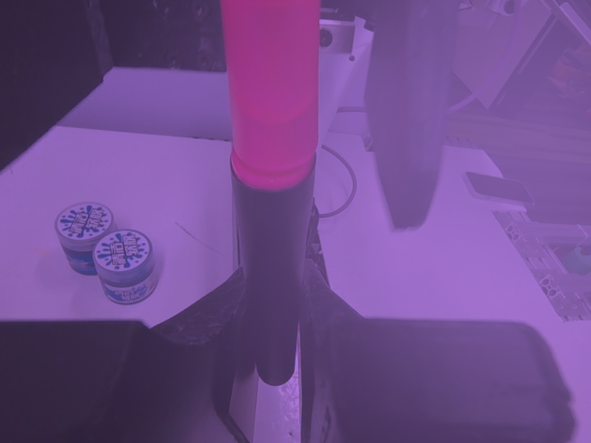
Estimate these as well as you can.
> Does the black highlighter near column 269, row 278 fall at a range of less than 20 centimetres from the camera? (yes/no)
Yes
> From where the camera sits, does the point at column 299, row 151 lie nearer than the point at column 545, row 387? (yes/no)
No
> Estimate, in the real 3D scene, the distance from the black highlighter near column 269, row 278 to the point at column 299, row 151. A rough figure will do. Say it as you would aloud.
Three centimetres
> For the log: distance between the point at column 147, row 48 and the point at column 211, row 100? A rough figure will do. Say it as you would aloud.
Sixty-two centimetres
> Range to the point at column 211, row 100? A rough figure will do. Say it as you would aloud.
Seventy centimetres
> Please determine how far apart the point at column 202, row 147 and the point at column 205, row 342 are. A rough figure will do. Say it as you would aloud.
Sixty-seven centimetres
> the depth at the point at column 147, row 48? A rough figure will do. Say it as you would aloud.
Twelve centimetres
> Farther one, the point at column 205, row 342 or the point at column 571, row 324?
The point at column 571, row 324
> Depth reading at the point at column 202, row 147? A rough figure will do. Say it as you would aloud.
Sixty-nine centimetres
